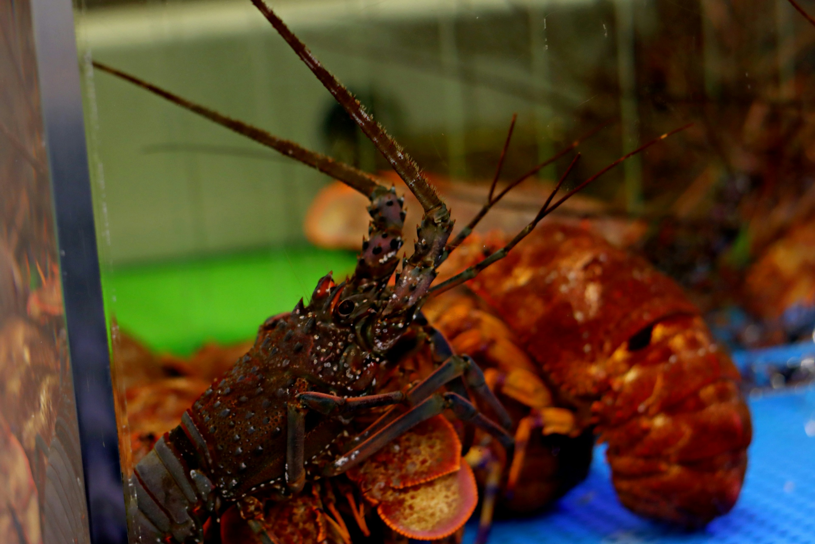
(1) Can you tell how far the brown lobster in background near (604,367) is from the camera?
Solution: Approx. 46.4 centimetres
